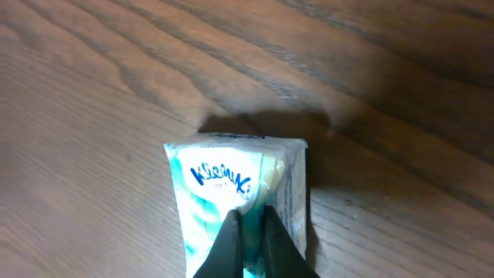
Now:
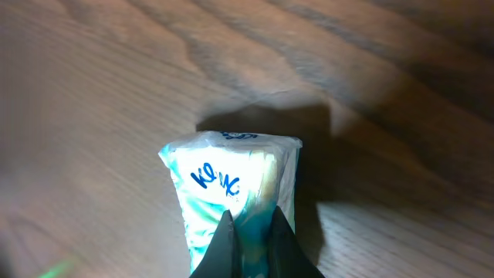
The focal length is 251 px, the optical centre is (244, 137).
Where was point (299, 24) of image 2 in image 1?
[198, 54]
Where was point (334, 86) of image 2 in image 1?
[226, 101]
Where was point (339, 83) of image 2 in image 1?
[229, 99]
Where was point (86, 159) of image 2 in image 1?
[42, 169]
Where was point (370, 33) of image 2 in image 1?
[245, 61]
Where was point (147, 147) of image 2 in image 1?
[93, 155]
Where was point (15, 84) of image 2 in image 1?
out of view
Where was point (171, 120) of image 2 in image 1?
[111, 132]
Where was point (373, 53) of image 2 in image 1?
[249, 76]
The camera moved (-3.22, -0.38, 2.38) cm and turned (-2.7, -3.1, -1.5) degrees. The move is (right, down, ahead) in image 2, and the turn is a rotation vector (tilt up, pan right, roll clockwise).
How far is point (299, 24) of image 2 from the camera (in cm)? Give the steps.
Same point in image 1: (198, 54)
Lens distortion: small
Without the rotation = (198, 54) rotated by (2.7, 3.1, 1.5) degrees = (214, 40)
Disparity in x = 214 - 299 = -85 px
Pixels from centre = 214 - 244 = -30 px
Depth = (focal length × move right - pixels from centre × move ahead) / disparity = (251 × (-3.22) - (-30) × 2.38) / (-85) = (-808.22 - (-71.4)) / (-85) = -736.82 / (-85) = 8.7 cm
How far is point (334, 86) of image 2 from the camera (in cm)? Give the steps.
Same point in image 1: (226, 101)
Lens distortion: small
Without the rotation = (226, 101) rotated by (2.7, 3.1, 1.5) degrees = (241, 89)
Disparity in x = 241 - 334 = -93 px
Pixels from centre = 241 - 244 = -3 px
Depth = (focal length × move right - pixels from centre × move ahead) / disparity = (251 × (-3.22) - (-3) × 2.38) / (-93) = (-808.22 - (-7.14)) / (-93) = -801.08 / (-93) = 8.6 cm
